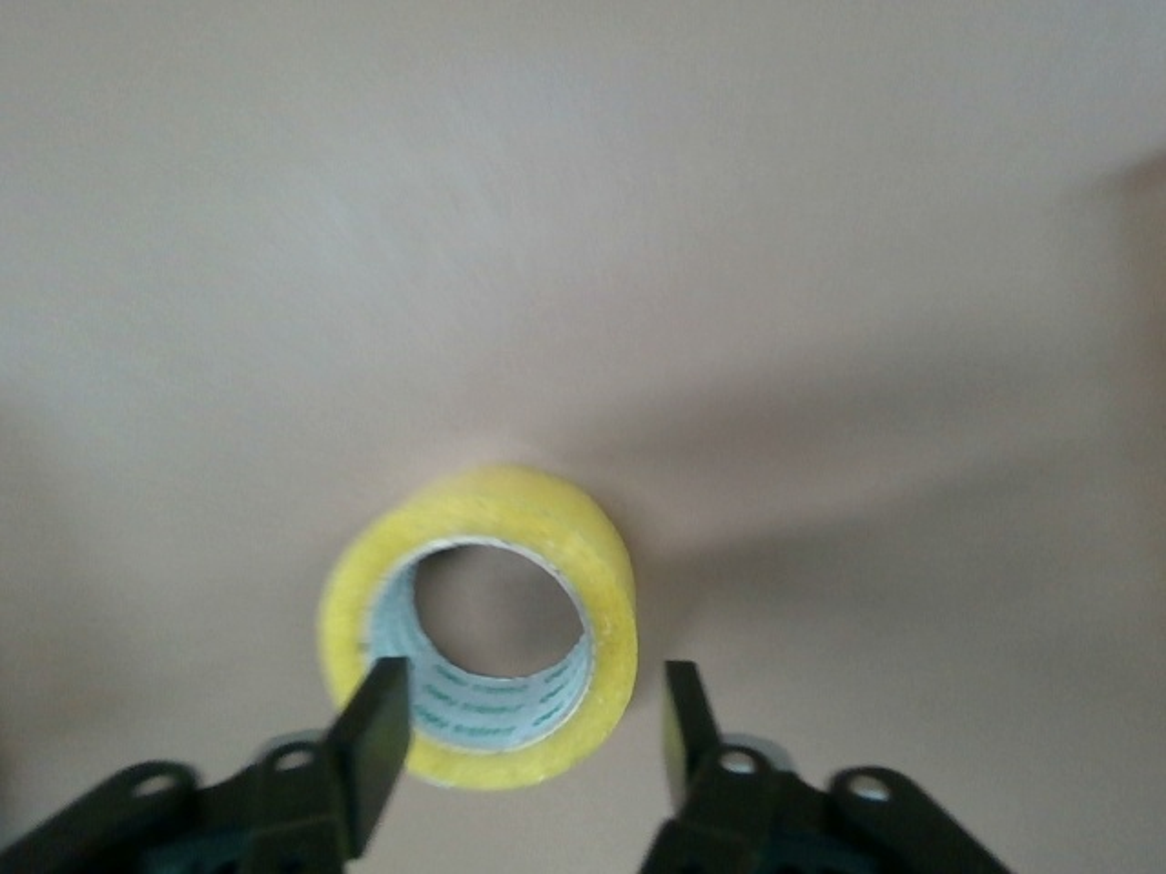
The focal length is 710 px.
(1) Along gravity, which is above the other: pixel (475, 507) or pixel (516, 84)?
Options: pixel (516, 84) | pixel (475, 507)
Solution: pixel (475, 507)
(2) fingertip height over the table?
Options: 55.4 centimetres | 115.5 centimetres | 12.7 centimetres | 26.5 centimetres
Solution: 12.7 centimetres
